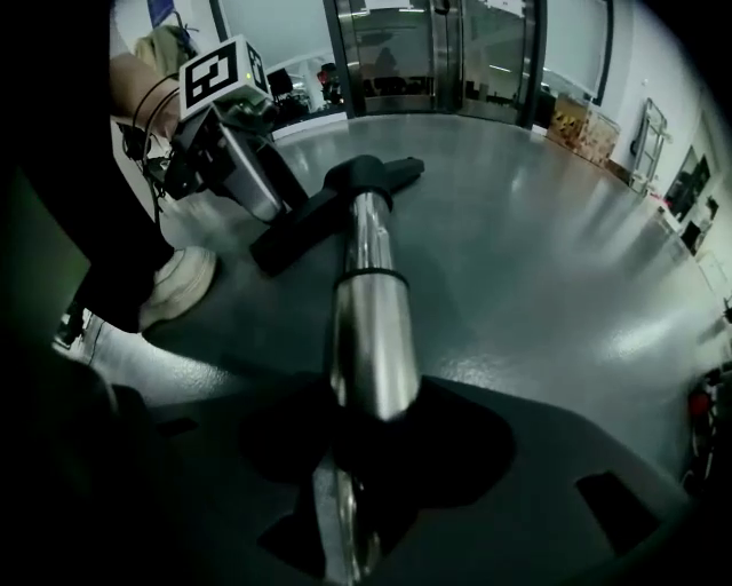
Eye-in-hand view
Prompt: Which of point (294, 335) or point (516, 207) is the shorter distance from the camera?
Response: point (294, 335)

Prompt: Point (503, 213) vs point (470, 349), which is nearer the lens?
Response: point (470, 349)

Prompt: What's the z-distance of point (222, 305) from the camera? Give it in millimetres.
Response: 173

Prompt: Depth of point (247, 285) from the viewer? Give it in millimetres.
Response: 183

